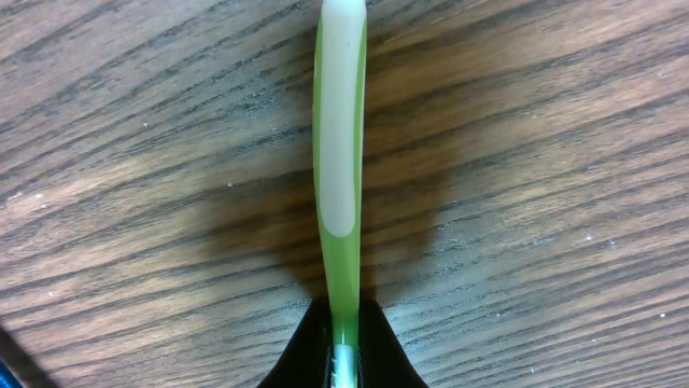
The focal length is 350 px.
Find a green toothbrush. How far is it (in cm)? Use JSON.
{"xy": [340, 41], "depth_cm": 6.9}
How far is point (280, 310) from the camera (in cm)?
9.5
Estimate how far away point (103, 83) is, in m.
0.074
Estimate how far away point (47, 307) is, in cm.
9.6
